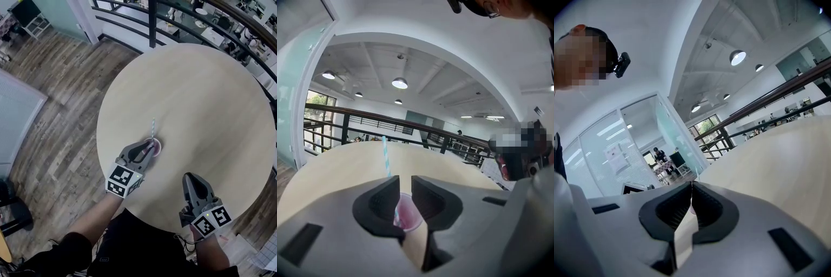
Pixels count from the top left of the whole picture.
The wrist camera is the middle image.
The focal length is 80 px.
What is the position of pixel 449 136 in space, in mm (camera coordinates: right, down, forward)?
(473, -33, 1094)

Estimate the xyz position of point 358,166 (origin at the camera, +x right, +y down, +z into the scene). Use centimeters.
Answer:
(-21.8, 11.0, 26.1)

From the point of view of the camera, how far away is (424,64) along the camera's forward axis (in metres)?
2.79

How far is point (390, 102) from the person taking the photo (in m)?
5.79

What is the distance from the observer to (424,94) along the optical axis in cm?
592.0

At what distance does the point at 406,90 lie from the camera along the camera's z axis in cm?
577.1

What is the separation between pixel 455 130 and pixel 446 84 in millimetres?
5093

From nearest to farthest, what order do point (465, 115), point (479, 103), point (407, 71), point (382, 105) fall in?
point (407, 71) < point (479, 103) < point (382, 105) < point (465, 115)

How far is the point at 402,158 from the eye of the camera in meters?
0.47

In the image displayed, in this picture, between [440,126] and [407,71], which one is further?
[440,126]

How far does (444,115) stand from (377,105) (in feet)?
19.21

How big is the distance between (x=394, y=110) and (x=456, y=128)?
611.7 cm

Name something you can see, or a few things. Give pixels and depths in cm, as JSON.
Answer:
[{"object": "round pale-wood worktop", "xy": [341, 167], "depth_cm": 21.1}]

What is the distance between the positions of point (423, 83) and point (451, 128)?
5.00 metres

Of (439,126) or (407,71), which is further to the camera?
(439,126)

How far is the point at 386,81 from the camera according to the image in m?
4.43

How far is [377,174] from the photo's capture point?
263mm

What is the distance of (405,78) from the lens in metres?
4.07
